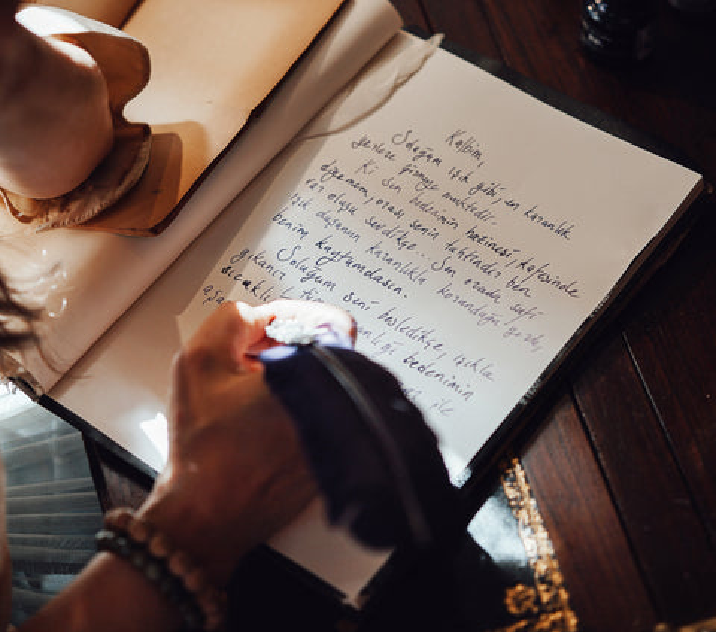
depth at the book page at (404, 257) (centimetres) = 45.8
